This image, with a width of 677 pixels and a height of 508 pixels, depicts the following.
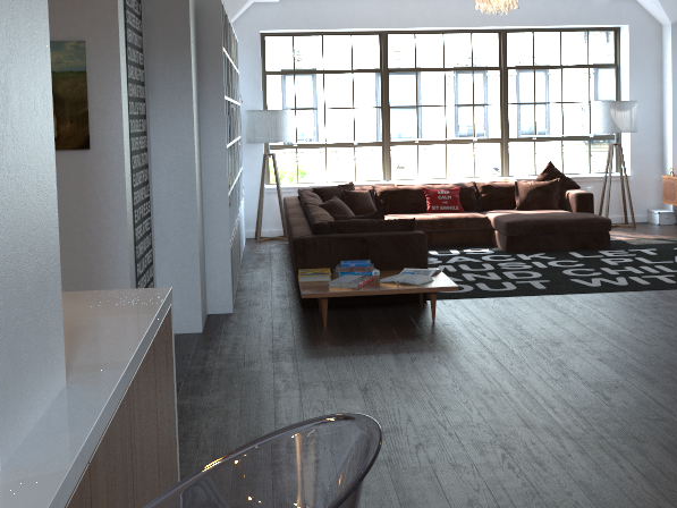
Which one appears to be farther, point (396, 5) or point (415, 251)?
point (396, 5)

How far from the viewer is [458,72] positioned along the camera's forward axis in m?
12.8

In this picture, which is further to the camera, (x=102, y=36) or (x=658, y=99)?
(x=658, y=99)

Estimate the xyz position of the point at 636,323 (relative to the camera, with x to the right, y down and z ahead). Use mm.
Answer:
(2061, 482, 6902)

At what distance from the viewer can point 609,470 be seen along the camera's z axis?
4172 mm

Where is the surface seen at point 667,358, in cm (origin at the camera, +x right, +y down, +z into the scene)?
(195, 62, 592)

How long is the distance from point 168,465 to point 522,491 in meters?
1.39

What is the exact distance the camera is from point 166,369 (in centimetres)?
356

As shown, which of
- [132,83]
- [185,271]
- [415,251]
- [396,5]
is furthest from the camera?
[396,5]

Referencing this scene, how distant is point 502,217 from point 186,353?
5.17 metres

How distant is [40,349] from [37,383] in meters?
0.07

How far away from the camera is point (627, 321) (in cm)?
699

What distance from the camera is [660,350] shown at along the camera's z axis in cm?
612

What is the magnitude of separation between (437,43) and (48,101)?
35.8 feet

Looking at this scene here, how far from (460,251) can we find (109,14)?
592 centimetres

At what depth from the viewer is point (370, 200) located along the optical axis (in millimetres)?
11416

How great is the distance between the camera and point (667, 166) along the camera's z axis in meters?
12.7

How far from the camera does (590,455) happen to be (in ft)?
14.3

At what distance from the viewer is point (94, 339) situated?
2974 millimetres

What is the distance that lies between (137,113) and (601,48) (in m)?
8.41

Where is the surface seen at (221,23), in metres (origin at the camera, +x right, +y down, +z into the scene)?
(-0.88, -1.73, 7.50)

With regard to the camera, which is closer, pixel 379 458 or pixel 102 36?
pixel 379 458

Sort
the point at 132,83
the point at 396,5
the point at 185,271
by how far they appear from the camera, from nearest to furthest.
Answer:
the point at 132,83 < the point at 185,271 < the point at 396,5
